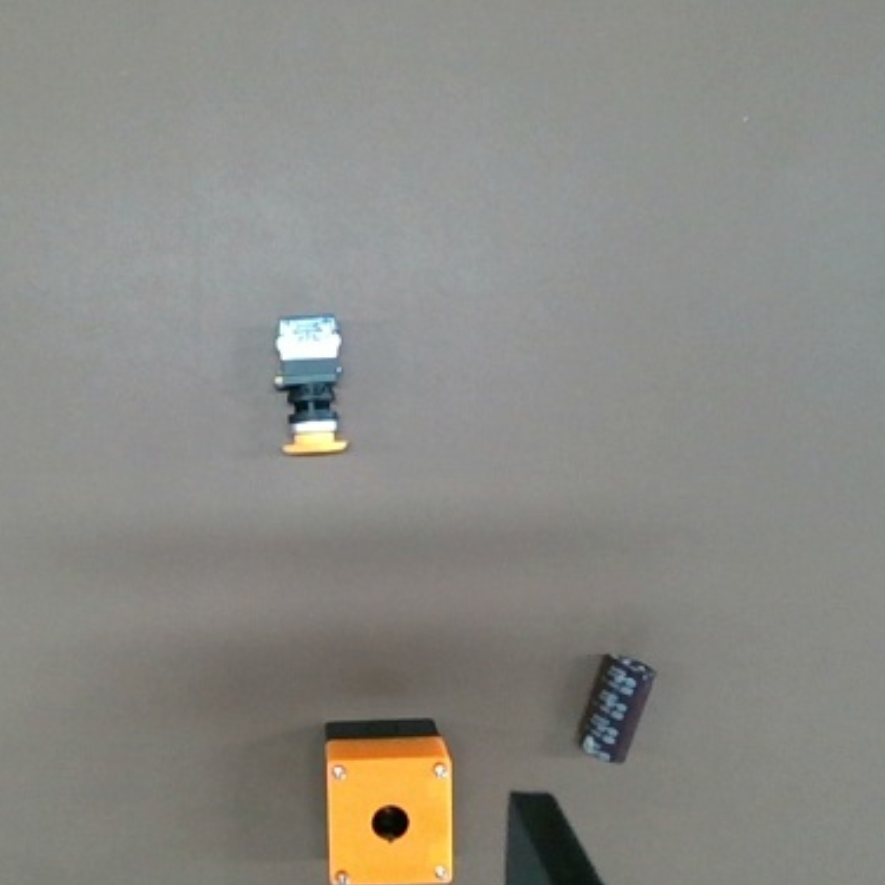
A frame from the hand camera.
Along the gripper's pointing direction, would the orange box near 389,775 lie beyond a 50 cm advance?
Nope.
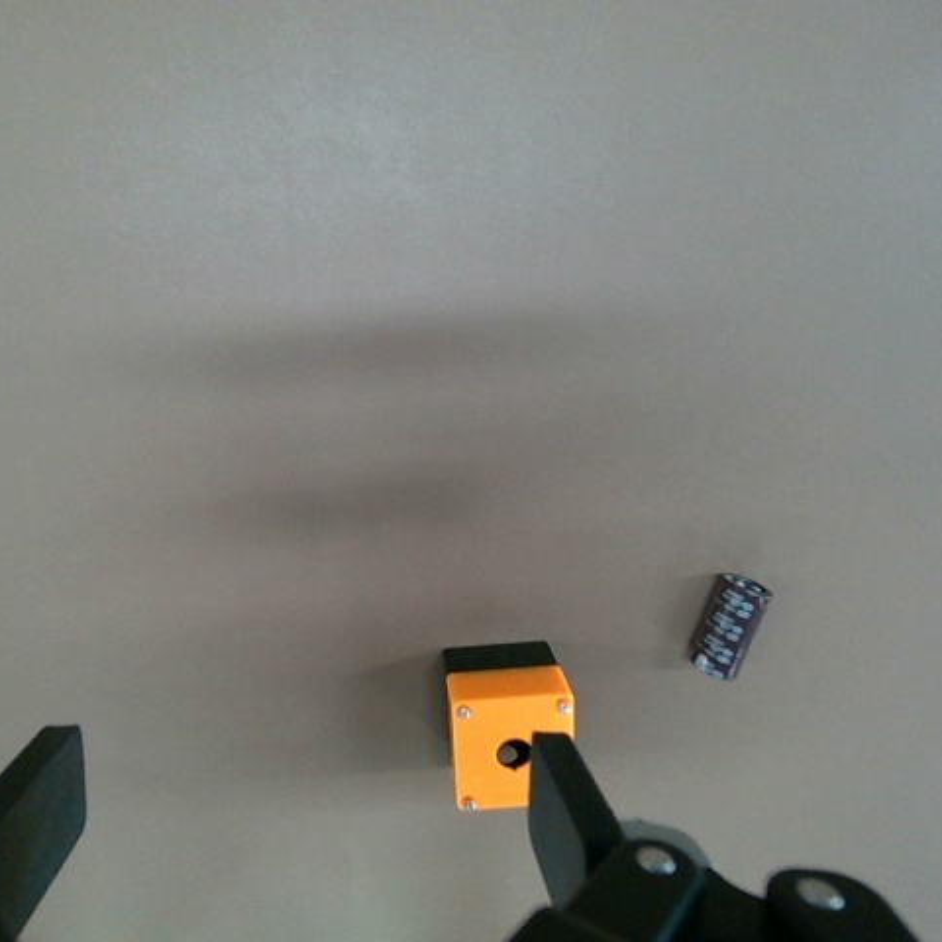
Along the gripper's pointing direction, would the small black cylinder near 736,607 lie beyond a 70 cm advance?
Nope.
